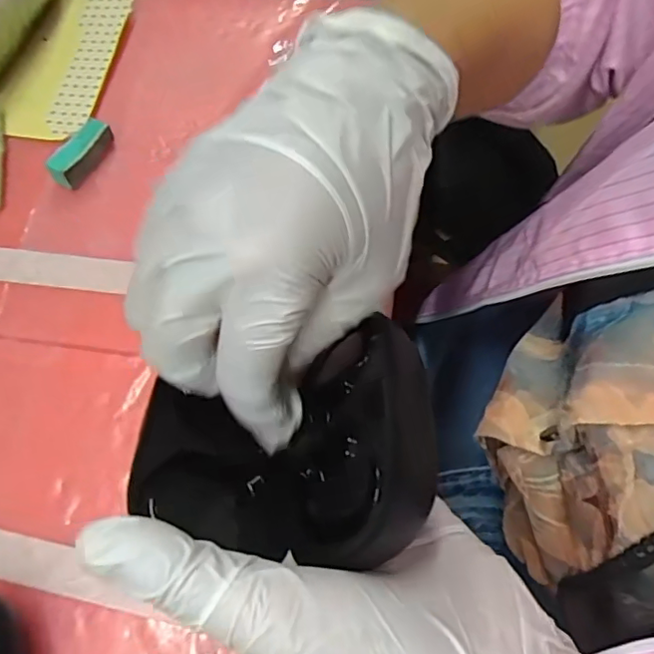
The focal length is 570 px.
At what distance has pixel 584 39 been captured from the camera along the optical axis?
24.9 centimetres

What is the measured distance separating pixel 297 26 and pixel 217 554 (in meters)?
0.339

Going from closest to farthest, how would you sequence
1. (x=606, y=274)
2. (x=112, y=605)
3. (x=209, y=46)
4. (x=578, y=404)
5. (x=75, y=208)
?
(x=578, y=404) < (x=606, y=274) < (x=112, y=605) < (x=75, y=208) < (x=209, y=46)

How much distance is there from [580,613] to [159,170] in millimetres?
298

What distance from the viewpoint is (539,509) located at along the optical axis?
23.3 cm

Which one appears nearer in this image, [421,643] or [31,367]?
[421,643]

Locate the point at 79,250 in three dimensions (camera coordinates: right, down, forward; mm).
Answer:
(-135, -42, 309)

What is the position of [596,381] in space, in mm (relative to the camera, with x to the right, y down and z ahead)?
(92, 18, 193)

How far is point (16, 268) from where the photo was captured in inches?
12.00

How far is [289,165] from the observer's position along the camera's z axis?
16.5cm

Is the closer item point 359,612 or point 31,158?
point 359,612

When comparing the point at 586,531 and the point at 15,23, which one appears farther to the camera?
the point at 15,23

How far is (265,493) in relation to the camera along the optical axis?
196 millimetres

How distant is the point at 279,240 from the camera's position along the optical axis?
15.7 centimetres

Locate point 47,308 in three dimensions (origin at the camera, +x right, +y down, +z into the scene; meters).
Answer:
(-0.147, -0.010, 0.298)

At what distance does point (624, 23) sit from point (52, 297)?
12.05 inches

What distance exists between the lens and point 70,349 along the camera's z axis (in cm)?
28.8

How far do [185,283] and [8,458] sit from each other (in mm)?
167

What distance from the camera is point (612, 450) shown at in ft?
0.582

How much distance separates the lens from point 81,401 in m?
0.279

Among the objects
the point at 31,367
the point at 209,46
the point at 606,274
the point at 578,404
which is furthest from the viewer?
the point at 209,46

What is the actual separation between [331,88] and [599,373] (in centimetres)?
12.9

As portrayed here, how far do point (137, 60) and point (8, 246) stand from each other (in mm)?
139
